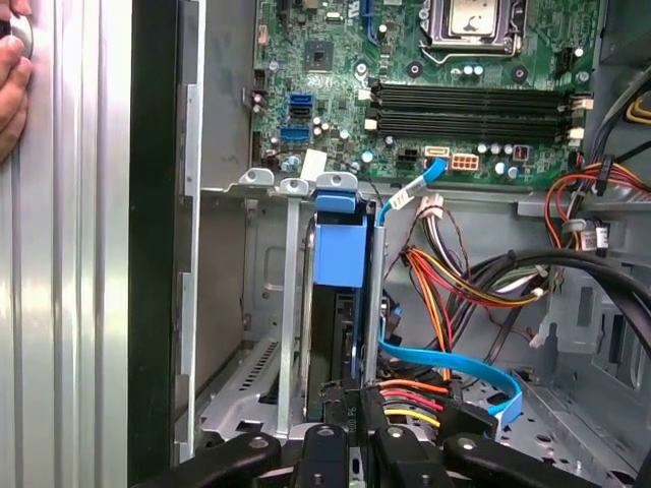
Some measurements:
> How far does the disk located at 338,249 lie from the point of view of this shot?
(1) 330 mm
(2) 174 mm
(2)
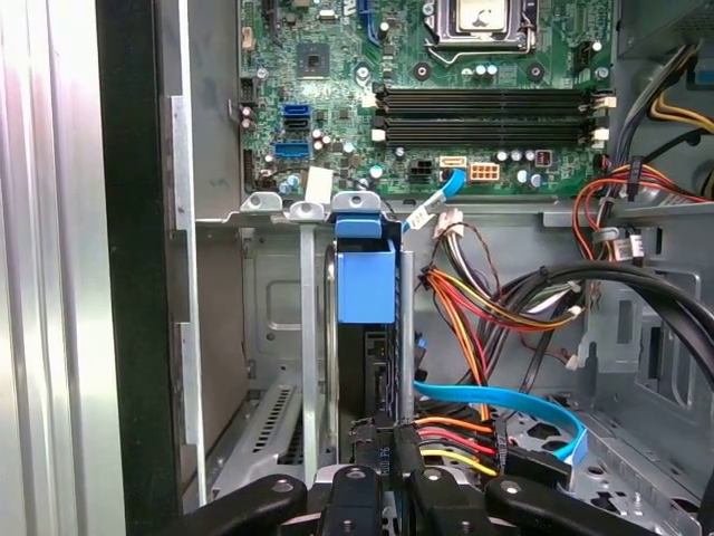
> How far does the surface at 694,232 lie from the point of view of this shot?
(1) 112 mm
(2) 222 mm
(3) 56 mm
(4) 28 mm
(2)
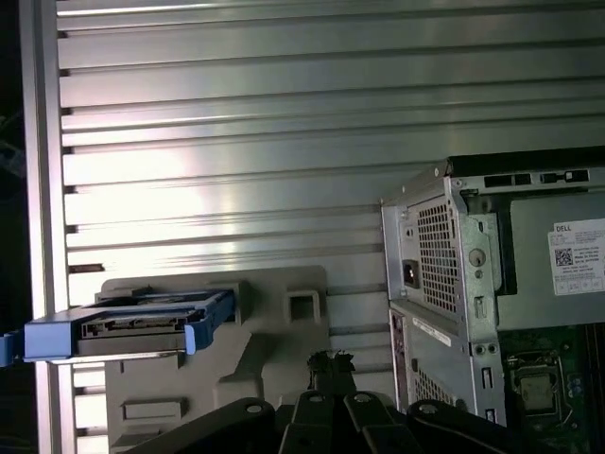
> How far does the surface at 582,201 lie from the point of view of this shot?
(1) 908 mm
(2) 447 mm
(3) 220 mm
(3)
